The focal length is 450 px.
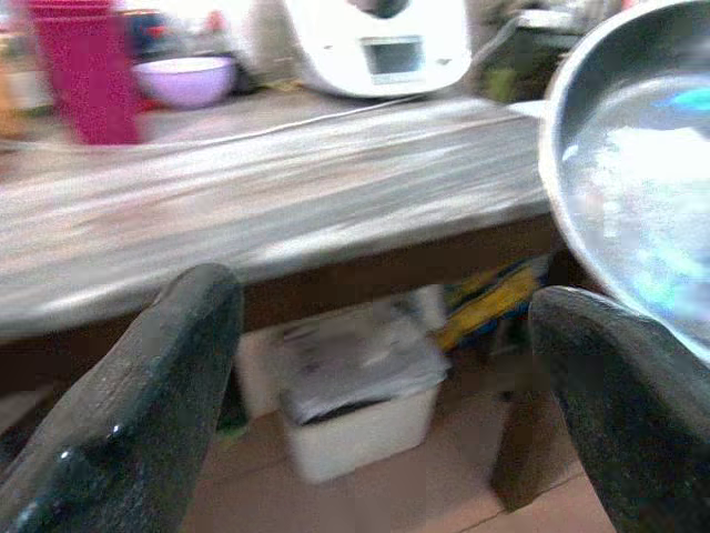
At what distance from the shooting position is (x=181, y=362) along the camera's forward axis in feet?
0.227

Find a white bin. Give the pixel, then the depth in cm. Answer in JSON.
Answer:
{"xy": [355, 401], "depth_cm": 82.3}

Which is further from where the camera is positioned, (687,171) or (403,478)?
(403,478)

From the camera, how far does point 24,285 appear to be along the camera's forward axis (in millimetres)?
307

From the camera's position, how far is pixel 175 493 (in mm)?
70

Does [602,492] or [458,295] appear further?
[458,295]

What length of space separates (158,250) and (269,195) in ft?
0.394

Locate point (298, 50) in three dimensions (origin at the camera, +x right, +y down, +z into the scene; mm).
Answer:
(-105, -379, 794)

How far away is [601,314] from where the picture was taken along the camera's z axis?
3.14 inches

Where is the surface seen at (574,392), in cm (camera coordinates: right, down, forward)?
(4.0, 2.4, 8.4)

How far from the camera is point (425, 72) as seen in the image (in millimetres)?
727

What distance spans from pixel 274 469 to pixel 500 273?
0.621 m

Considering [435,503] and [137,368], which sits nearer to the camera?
[137,368]

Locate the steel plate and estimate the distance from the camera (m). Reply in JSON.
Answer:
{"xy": [632, 189], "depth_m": 0.188}

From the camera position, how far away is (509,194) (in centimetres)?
42.3

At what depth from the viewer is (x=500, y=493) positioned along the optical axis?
0.894 m

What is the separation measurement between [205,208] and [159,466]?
1.202 feet

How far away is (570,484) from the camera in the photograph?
92.1 cm
